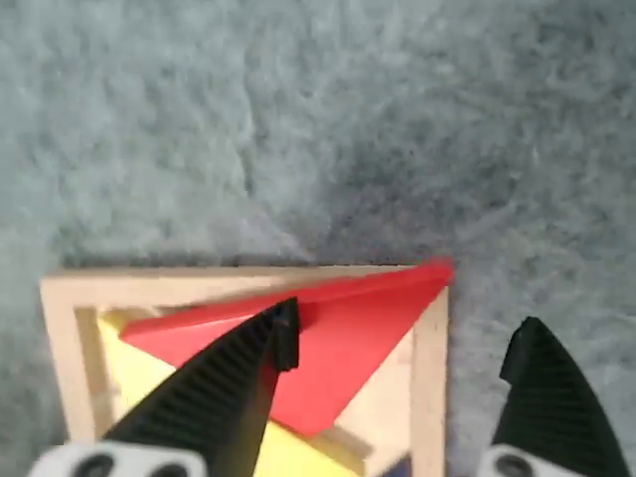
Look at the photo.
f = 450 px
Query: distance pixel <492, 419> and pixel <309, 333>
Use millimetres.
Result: approximately 64 mm
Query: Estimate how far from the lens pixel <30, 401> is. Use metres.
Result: approximately 0.157 m
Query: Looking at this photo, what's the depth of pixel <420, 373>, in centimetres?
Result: approximately 13.6 cm
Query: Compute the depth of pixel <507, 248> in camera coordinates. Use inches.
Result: approximately 5.0 in
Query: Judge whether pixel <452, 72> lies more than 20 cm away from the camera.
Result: nope
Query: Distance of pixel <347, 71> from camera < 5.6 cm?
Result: nope
